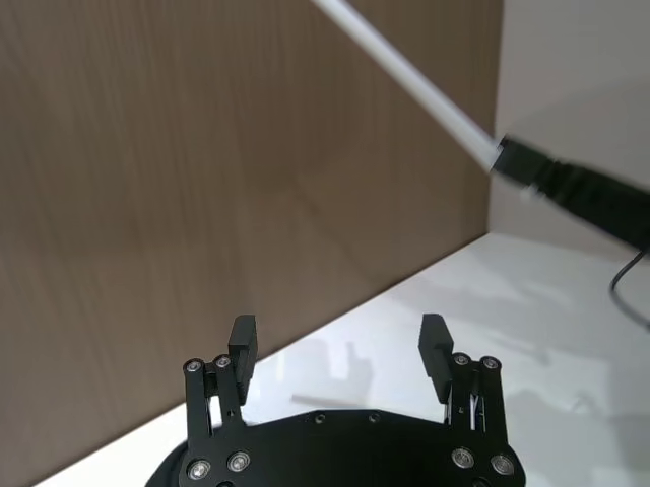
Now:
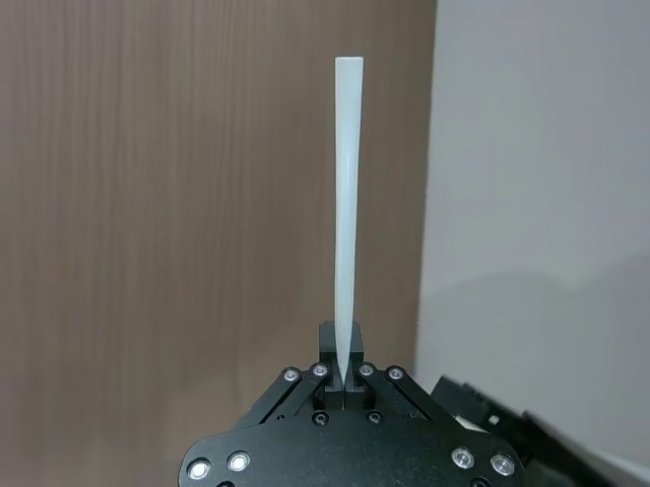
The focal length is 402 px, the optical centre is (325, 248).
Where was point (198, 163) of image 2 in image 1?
out of view
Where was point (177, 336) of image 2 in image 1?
[235, 150]
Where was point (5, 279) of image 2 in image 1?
[77, 88]
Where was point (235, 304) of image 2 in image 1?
[287, 123]
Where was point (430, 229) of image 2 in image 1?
[508, 47]
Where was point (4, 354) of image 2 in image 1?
[93, 154]
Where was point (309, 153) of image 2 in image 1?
out of view
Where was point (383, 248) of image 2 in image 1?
[449, 69]
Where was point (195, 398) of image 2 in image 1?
[261, 209]
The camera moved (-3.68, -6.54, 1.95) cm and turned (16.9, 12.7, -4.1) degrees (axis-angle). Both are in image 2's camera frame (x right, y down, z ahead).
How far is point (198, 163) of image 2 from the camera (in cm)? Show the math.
Match in image 1: out of view, so can't triangulate
Depth by eye ≈ 33.5 cm
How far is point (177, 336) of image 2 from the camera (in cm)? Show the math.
Match in image 1: (235, 150)
Lens distortion: small
Without the rotation = (235, 150) rotated by (-16.9, -12.7, 4.1) degrees = (142, 258)
Shift in y = 258 - 336 = -78 px
Pixels from centre = 258 - 248 = 10 px
Depth = (focal length * move down - pixels from centre * move ahead) / shift = (402 * (-6.54) - 10 * 1.95) / (-78) = (-2629.08 - 19.5) / (-78) = -2648.58 / (-78) = 34.0 cm
